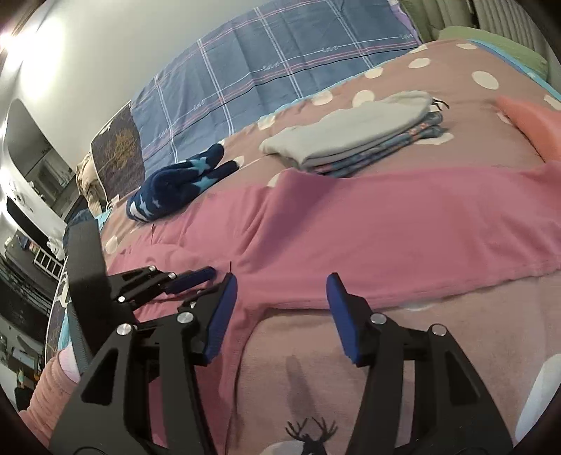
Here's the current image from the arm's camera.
The spot at pixel [402, 256] — depth (centimetres)?
13.6 cm
checking depth order, the spot at pixel [266, 281] or the spot at pixel [120, 242] nearer the camera?
The spot at pixel [266, 281]
Find the real distance, not the image one, between the spot at pixel [361, 167] and the spot at pixel [120, 242]. Answer in centimetres.
74.4 cm
Tell me the distance between the spot at pixel [269, 160] and the spot at pixel [402, 256]. Answer in centimetres.
26.4 cm
